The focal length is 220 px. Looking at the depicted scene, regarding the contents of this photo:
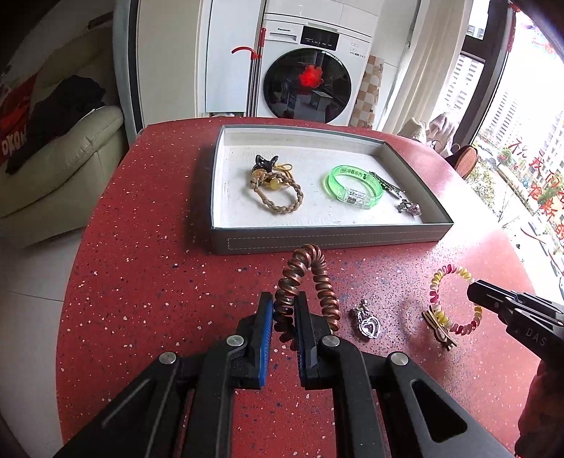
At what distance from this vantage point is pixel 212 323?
153 mm

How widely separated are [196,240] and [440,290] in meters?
0.272

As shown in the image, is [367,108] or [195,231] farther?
[367,108]

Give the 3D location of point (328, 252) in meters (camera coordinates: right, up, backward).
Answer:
(0.046, -0.023, -0.214)

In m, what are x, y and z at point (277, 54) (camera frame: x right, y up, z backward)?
(-0.023, 0.895, -0.867)

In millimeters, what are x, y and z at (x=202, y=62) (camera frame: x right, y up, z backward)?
(-402, 852, -832)

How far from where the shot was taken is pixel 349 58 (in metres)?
0.904

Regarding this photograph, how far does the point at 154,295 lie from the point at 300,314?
0.135 meters

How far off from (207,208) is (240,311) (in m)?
0.123

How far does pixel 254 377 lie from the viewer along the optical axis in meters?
0.059

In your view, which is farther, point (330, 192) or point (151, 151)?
point (151, 151)

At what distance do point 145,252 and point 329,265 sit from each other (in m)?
0.180

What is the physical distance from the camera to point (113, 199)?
0.225 m

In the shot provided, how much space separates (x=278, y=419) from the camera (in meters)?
0.109

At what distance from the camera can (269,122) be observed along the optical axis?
416 millimetres

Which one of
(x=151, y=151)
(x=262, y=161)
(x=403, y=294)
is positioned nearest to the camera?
(x=403, y=294)

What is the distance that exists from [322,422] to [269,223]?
18.6 cm

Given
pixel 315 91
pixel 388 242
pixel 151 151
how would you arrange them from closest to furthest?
pixel 388 242 < pixel 151 151 < pixel 315 91

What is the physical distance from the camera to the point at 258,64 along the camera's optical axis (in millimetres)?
764

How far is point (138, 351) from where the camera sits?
0.126m

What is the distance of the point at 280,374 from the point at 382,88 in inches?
64.81

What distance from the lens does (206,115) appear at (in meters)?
1.098

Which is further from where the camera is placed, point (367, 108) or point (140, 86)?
point (367, 108)
